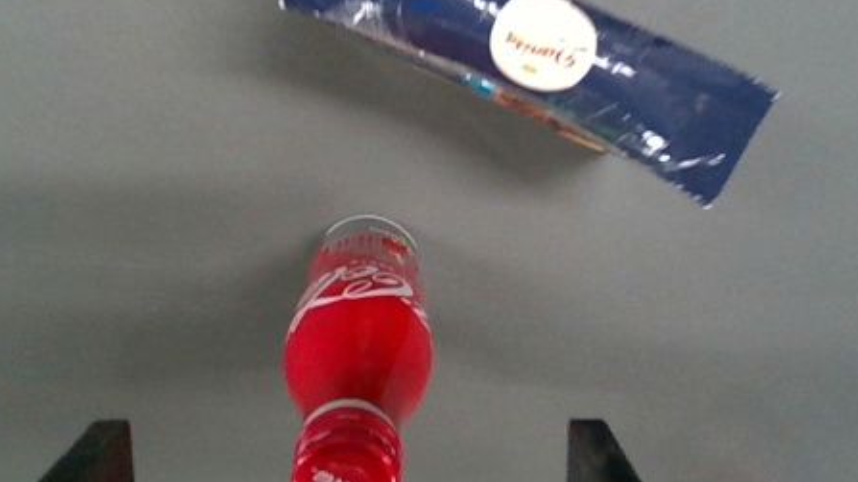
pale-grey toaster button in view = No
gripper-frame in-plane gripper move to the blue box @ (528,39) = Right 5.1 centimeters, then up 8.6 centimeters
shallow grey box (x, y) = No shallow grey box in view
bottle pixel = (357,373)
